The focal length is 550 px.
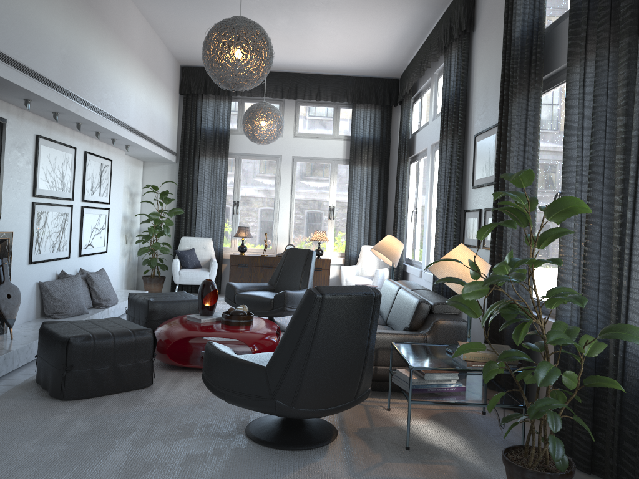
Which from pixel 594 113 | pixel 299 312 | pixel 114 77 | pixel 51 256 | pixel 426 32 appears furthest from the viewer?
pixel 426 32

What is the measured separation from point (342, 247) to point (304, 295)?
585 cm

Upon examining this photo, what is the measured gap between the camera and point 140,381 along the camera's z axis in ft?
11.3

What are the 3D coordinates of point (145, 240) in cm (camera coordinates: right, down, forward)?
(-234, 31, 744)

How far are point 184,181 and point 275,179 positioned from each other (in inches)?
51.8

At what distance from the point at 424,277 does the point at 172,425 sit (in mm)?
3997

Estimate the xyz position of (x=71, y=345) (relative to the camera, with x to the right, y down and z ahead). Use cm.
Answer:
(-143, 74, 318)

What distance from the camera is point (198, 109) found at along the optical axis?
318 inches

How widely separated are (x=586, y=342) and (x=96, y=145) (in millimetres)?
5353

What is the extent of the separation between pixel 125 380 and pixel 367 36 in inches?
185

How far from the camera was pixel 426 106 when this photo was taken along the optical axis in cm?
707

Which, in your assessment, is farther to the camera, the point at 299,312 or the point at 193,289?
the point at 193,289

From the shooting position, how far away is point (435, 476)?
7.99 ft

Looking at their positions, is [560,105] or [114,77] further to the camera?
[114,77]

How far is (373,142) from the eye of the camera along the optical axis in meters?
8.15

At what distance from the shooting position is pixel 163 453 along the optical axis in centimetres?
253

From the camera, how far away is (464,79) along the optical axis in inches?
198

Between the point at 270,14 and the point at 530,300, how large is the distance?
4.14 meters

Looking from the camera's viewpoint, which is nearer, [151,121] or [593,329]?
[593,329]

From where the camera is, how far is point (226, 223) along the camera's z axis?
818 cm

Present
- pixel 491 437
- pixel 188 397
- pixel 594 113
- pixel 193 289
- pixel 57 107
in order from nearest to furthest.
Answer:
pixel 594 113 < pixel 491 437 < pixel 188 397 < pixel 57 107 < pixel 193 289

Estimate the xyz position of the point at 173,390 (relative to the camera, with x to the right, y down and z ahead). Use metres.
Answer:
(-0.92, 1.08, 3.47)

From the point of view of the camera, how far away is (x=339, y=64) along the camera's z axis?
762 cm
